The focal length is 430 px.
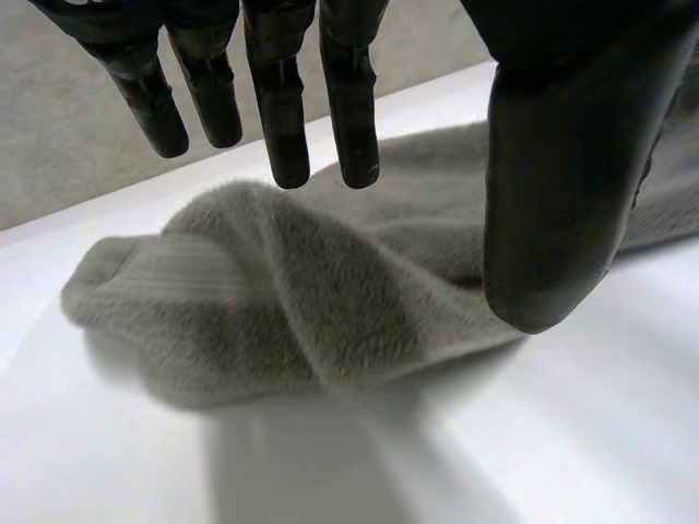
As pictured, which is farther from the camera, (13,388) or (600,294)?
(13,388)

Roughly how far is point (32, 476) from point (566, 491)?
0.867 ft

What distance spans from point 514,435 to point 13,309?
1.495ft

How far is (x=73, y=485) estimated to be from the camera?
217 mm

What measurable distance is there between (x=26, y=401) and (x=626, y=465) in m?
0.345

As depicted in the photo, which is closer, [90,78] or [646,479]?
[646,479]

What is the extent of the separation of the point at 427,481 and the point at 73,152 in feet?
2.448

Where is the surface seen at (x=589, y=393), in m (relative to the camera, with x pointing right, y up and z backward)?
(0.111, -0.059, -0.197)

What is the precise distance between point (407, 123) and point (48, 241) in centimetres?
51.8

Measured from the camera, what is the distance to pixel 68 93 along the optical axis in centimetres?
64.9

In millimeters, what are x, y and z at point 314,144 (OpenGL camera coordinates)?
(-56, 186, -660)

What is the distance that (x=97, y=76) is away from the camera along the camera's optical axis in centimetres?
65.6

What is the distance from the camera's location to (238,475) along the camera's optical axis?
201mm

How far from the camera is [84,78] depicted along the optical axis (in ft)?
2.134

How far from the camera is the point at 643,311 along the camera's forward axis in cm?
22.8

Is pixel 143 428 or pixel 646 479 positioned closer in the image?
pixel 646 479

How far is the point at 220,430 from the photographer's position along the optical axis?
22.4cm

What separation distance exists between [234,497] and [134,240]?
272 mm

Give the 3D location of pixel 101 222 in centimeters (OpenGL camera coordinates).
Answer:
(-35.7, 6.2, -60.9)

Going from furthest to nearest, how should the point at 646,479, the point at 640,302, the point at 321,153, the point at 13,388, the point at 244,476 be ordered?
the point at 321,153 → the point at 13,388 → the point at 640,302 → the point at 244,476 → the point at 646,479

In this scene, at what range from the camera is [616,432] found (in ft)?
0.593

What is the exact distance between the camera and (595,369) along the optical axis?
206 mm

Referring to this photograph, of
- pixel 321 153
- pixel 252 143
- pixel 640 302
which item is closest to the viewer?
pixel 640 302
